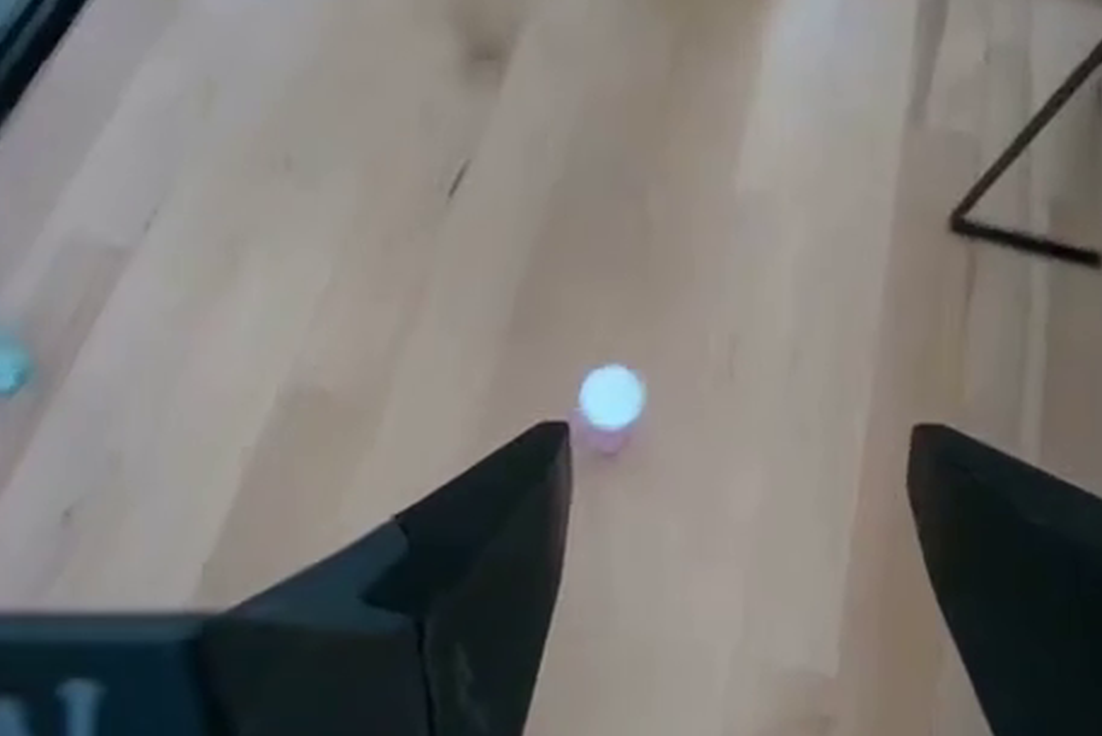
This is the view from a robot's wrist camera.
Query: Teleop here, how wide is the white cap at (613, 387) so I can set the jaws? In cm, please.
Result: 2.7cm
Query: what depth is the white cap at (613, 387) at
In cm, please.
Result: 32.6cm
